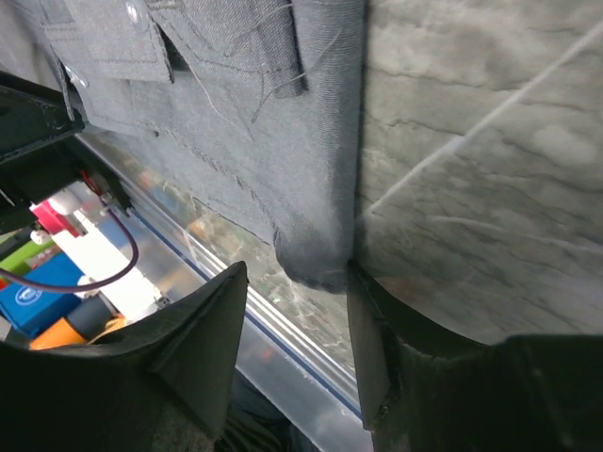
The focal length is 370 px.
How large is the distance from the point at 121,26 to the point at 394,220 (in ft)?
0.372

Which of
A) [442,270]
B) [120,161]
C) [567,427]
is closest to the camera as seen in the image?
[567,427]

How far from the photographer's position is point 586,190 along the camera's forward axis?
68 millimetres

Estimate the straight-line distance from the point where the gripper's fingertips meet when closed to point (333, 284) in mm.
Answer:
17

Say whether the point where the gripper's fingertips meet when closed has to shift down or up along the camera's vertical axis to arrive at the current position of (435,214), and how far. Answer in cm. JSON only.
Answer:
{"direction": "up", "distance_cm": 2.1}

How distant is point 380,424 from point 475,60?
2.96 inches

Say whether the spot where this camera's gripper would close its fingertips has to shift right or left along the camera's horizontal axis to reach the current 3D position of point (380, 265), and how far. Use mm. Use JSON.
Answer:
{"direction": "right", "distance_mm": 31}

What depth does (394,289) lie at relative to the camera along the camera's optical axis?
139 millimetres

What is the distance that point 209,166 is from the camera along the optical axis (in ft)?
0.558

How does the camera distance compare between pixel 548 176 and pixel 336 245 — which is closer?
pixel 548 176

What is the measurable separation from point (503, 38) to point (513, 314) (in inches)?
2.93

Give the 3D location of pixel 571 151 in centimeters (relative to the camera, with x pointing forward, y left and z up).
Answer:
(6.6, -4.7, 1.3)

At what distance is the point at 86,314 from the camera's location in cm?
256.1

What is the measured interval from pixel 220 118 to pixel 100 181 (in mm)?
309

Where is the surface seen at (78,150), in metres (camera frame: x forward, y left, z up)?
(0.370, 0.232, 0.074)

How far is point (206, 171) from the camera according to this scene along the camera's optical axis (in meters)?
0.177

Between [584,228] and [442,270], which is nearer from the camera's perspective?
[584,228]

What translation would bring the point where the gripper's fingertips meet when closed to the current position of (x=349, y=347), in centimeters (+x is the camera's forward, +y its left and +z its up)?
(6.7, -2.9, -5.4)

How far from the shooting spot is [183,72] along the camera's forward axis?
131mm

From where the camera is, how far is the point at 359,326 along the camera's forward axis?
0.348 feet

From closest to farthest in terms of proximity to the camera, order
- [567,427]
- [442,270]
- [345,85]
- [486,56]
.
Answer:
[567,427] → [486,56] → [345,85] → [442,270]

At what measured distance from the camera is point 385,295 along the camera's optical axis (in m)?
0.105

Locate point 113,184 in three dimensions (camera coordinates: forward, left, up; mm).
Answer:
(361, 191, 39)

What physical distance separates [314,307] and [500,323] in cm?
11.8

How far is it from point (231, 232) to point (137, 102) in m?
0.092

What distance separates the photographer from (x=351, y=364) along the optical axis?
23.3 cm

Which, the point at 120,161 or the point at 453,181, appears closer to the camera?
the point at 453,181
